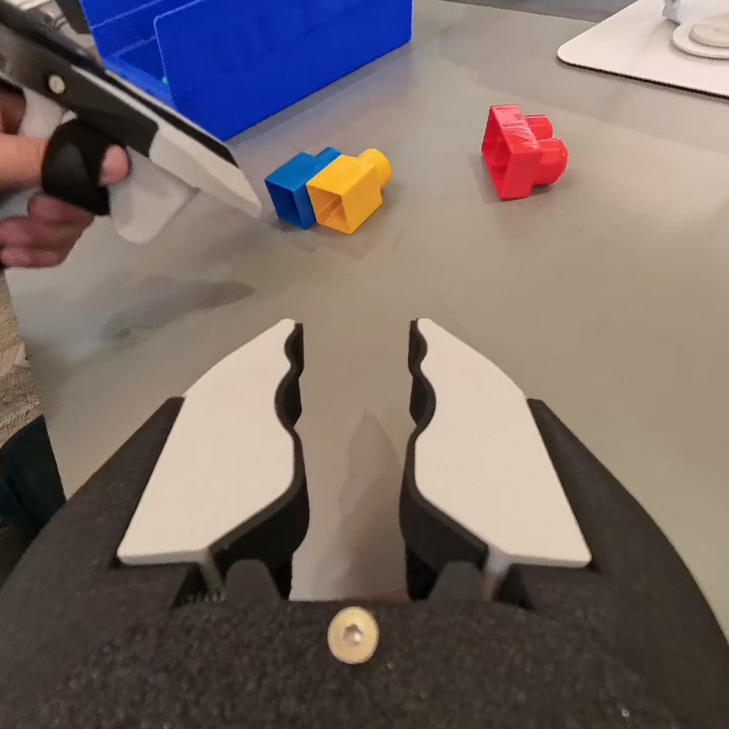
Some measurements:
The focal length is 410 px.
Q1. how far away is the point at (x=384, y=372) from the blue block near (x=293, y=190)
(in centimetres) Reply in plain English.
A1. It's about 14 centimeters.

Q2. Determine whether the point at (x=575, y=455) is positioned farther from the camera than the blue block near (x=293, y=190). (yes/no)
A2. no

Q3. Guess how far the point at (x=272, y=473) is from the lens. (in centimetres) Reply in plain English.
A3. The depth is 8 centimeters.

Q4. i need the depth for the point at (x=241, y=176)
(in centimetres) Reply in plain English.
A4. I'd say 20 centimeters.

